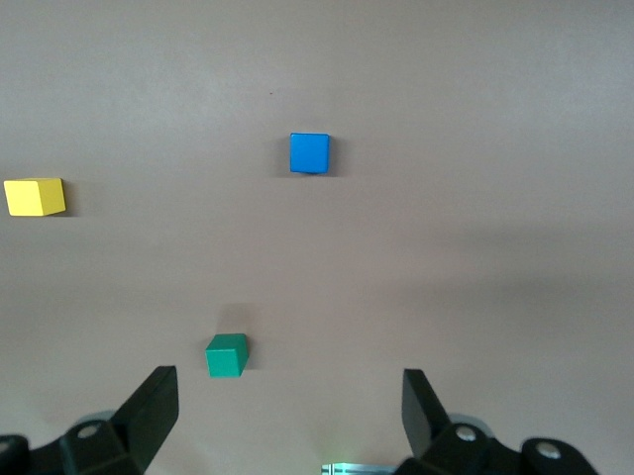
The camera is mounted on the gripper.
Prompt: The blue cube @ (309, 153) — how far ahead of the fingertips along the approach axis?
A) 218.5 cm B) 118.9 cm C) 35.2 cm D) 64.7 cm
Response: C) 35.2 cm

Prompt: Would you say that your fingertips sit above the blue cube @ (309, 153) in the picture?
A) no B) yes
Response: A) no

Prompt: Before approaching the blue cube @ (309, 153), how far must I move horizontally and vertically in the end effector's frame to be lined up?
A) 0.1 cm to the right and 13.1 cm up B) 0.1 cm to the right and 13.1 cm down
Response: A) 0.1 cm to the right and 13.1 cm up

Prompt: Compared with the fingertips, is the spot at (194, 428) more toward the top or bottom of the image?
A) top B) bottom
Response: B) bottom

